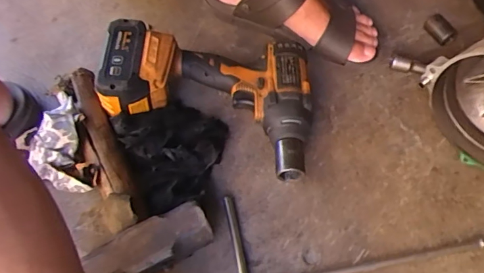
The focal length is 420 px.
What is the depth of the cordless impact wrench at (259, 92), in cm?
48.6
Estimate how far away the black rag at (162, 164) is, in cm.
46.5
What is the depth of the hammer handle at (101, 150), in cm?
44.4
